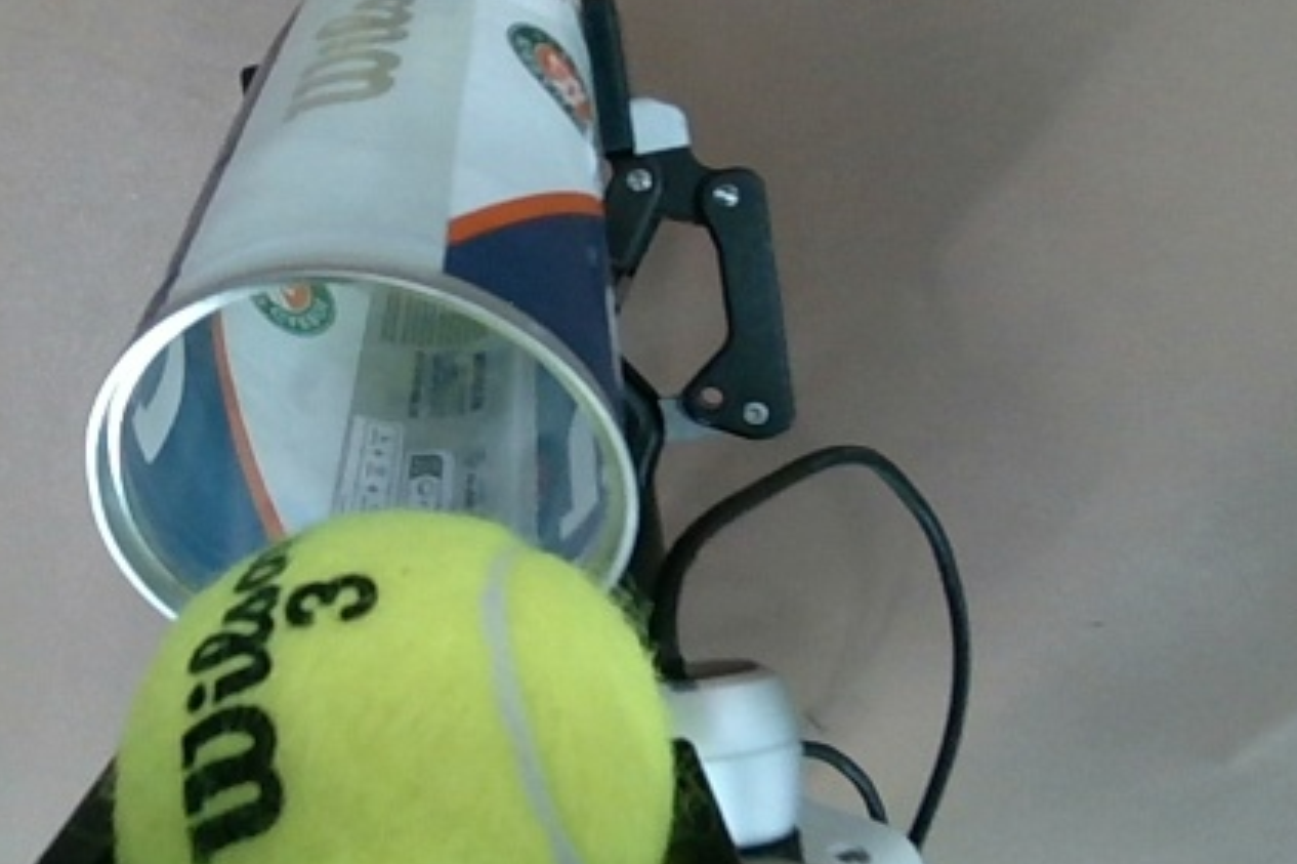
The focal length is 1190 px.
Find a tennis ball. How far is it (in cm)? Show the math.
Location: (398, 764)
Opposite edges: (115, 799), (671, 799)
Apparent span = 671 - 115 = 556 px
Real span ≈ 5.8 cm
Depth = focal length × real span / apparent span = 1190 × 5.8 / 556 = 12.4 cm
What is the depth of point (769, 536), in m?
0.45
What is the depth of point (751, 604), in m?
0.47
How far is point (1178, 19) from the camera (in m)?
0.33
